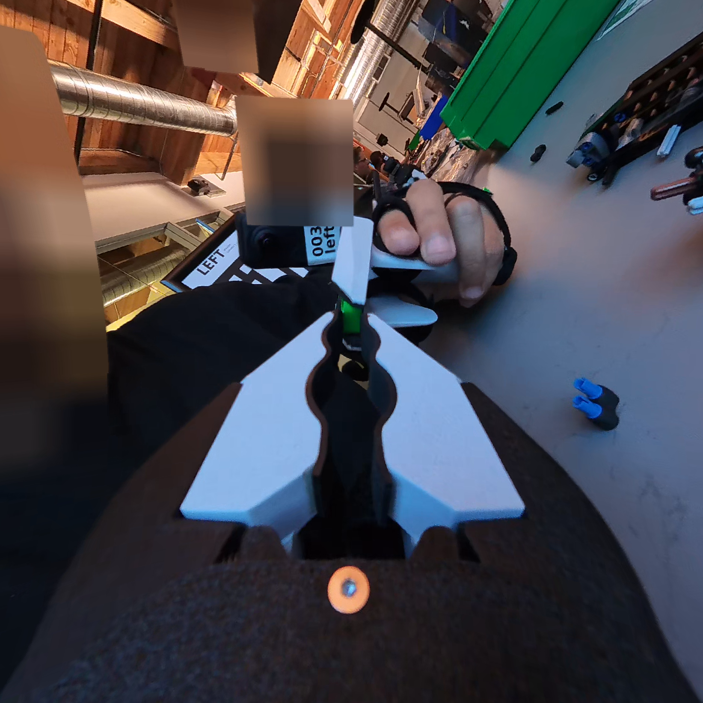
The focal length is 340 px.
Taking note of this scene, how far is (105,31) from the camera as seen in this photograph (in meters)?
2.82

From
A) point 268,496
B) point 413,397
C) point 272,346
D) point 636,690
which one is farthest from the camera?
point 272,346

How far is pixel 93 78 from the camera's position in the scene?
6.883 ft

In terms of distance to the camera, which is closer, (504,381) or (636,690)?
(636,690)

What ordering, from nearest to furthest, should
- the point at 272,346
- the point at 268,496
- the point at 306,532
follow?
1. the point at 268,496
2. the point at 306,532
3. the point at 272,346

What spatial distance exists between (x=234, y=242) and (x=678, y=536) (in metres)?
0.78

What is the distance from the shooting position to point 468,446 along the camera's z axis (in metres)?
0.08

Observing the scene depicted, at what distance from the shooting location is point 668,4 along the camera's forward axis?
0.27 m

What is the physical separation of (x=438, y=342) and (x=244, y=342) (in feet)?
0.71

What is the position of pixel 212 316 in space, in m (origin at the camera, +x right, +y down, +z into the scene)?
(-0.164, -0.040, 0.408)

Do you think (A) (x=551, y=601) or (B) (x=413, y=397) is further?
(B) (x=413, y=397)

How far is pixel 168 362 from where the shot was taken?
0.36m

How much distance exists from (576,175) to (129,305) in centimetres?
448.8

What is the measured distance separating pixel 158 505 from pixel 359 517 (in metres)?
0.21

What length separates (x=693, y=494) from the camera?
9.4cm

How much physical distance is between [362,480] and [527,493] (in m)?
0.25

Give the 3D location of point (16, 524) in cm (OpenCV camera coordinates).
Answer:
(-23.4, 12.1, 24.2)

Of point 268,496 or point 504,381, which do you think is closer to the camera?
point 268,496

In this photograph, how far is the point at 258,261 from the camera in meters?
0.27

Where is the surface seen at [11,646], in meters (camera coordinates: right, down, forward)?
(-0.196, 0.170, 0.200)

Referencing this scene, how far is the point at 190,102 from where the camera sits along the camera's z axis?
305.2cm

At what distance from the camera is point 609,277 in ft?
0.55

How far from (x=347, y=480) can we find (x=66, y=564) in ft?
0.67
